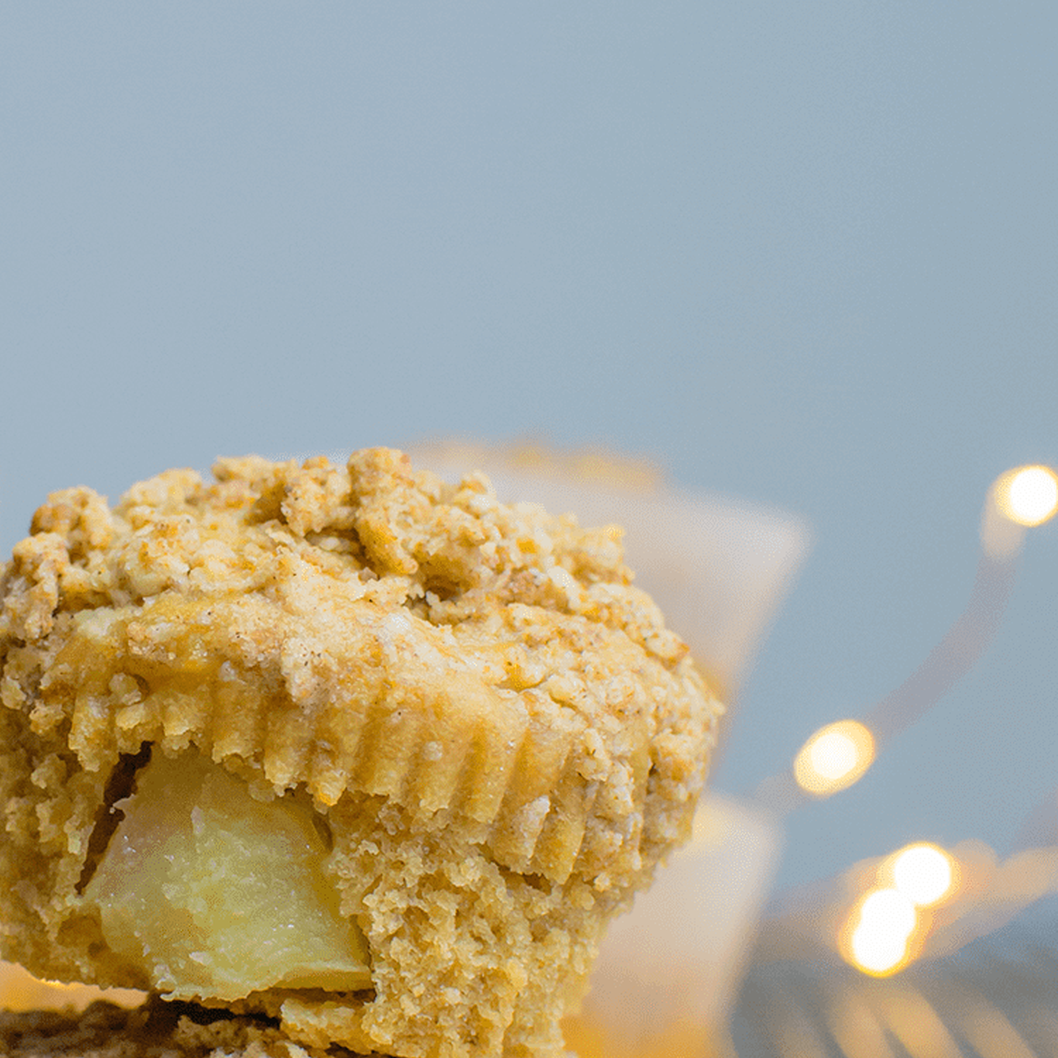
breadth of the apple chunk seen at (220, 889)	2.5 cm
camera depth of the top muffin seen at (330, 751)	24.4 cm
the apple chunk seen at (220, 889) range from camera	25.0 cm
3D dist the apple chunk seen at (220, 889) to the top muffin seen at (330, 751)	1.5 cm
